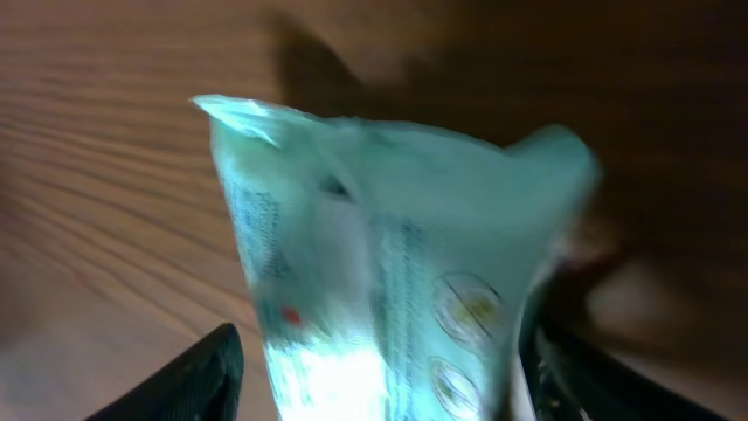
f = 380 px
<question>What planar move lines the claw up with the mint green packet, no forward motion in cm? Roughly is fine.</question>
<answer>1 cm right / 4 cm up</answer>
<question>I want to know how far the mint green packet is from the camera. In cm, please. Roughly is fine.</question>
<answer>7 cm</answer>
